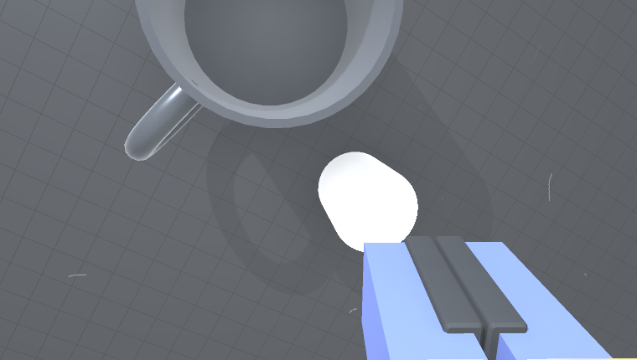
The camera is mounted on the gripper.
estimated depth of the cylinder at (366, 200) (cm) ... 18.5
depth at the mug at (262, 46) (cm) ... 20.1
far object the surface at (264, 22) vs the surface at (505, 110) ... surface at (505, 110)
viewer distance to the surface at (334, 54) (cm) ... 20.7
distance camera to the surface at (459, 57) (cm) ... 22.0
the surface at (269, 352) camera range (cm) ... 24.4
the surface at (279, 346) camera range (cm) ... 24.4
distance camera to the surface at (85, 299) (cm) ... 22.1
